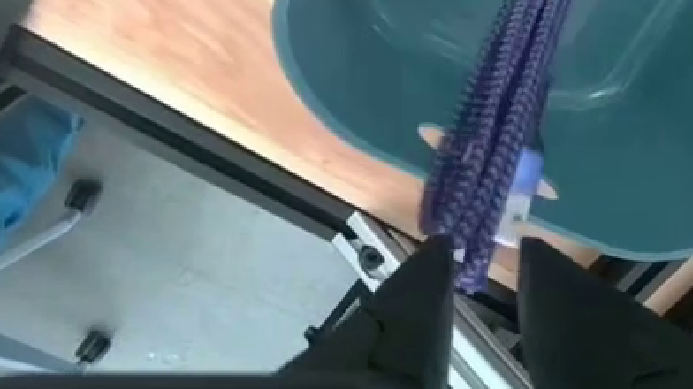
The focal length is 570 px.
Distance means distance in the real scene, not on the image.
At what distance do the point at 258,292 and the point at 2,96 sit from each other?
87.2cm

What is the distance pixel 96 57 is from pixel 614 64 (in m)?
0.20

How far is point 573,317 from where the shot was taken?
0.240 ft

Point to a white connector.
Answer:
(524,186)

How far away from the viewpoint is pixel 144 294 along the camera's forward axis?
1.11 m

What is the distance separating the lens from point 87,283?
3.617ft

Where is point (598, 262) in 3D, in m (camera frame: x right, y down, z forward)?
(0.119, 0.032, 0.259)

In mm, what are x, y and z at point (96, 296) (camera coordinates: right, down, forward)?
(-441, 180, 1118)

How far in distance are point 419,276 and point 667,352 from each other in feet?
0.12

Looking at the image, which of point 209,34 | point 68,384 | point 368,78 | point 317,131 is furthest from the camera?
point 317,131

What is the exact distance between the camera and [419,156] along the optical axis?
0.17m

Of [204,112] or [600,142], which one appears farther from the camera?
[204,112]

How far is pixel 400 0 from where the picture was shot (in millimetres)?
202

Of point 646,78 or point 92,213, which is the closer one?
point 646,78

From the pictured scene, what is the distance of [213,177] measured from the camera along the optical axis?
0.821 ft

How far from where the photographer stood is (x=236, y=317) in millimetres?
1123

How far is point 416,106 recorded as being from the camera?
0.626 ft

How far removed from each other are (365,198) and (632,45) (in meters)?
0.13
